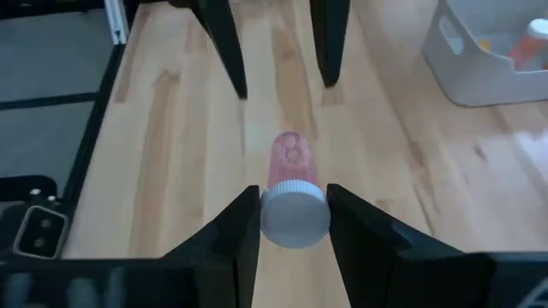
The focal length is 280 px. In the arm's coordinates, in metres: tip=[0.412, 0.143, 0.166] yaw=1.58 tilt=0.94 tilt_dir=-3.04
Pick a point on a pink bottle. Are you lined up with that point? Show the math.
Pink bottle: at (292, 185)
Spot straight below the gripper: (299, 199)
Offset right in the picture ≈ -0.001 m
Offset up in the picture ≈ 0.000 m
Picture right, in the arm's axes = (cos(yaw), sin(yaw)) = (cos(1.58), sin(1.58)) = (-0.009, 1.000)
Picture up, in the arm's axes = (-sin(yaw), cos(yaw)) = (-1.000, -0.009)
Move = offset right × picture right + offset up × picture up = -0.001 × (-0.009, 1.000) + 0.000 × (-1.000, -0.009) = (0.000, -0.001) m
New position = tip + move = (0.412, 0.143) + (0.000, -0.001) = (0.412, 0.142) m
Distance to move = √(0.000² + (-0.001)²) = 0.001 m
Lined up (within 0.02 m)? 0.001 < 0.02, so yes
